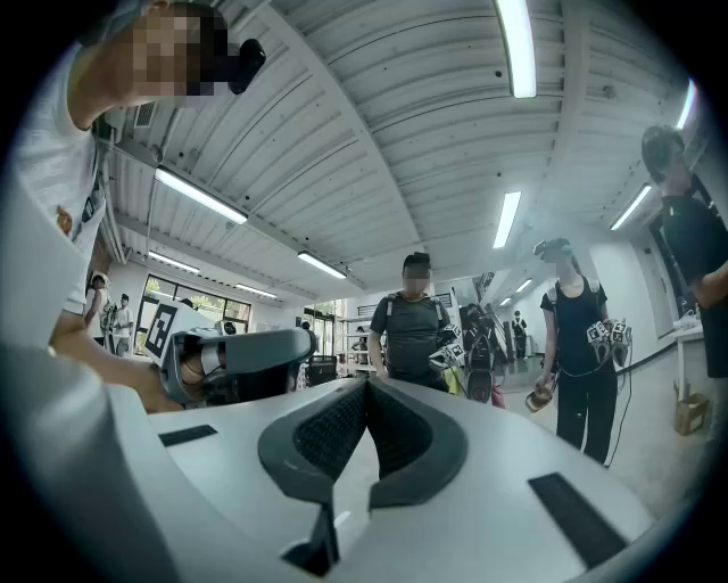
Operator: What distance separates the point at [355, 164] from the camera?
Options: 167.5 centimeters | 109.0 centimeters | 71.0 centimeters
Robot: 167.5 centimeters
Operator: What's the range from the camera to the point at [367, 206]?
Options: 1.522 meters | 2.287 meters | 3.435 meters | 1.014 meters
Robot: 2.287 meters
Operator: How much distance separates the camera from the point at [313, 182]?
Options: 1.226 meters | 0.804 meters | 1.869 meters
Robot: 1.869 meters
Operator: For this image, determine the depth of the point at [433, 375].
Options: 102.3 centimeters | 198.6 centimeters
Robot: 102.3 centimeters
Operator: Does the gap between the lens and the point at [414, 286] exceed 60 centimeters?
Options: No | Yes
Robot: Yes
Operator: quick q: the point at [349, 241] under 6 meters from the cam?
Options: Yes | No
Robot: Yes
